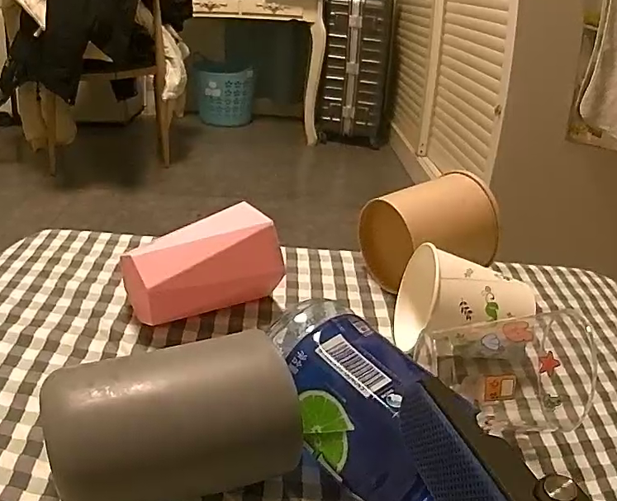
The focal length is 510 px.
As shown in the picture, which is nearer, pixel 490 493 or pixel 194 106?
pixel 490 493

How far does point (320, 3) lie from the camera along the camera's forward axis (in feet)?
6.71

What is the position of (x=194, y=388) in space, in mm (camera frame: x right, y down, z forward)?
(-43, 55, 192)

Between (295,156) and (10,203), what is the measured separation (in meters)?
1.19

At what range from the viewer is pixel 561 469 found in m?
0.25

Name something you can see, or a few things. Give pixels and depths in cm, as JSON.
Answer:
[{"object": "brown paper cup", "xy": [427, 229], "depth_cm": 35.9}, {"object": "pink faceted cup", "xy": [201, 271], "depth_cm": 31.0}, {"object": "blue plastic bottle", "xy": [355, 413], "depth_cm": 20.3}, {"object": "white printed paper cup", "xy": [460, 301], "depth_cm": 29.7}, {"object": "grey cup", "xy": [168, 423], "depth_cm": 18.2}]

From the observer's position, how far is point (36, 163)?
72.43 inches

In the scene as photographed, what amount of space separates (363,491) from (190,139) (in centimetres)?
220.3

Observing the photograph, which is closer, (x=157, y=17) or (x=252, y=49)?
(x=157, y=17)

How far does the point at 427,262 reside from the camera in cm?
31.5

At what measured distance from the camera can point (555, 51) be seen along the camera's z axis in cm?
110.1

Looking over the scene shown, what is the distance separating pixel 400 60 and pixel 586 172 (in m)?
1.29

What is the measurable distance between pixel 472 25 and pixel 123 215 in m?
1.28

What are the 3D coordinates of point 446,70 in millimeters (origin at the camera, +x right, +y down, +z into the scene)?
(522, -633, 1721)

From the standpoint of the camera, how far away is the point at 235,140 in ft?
7.50

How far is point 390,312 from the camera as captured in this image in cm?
37.0

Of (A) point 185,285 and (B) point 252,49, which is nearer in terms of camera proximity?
(A) point 185,285

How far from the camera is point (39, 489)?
0.20 meters
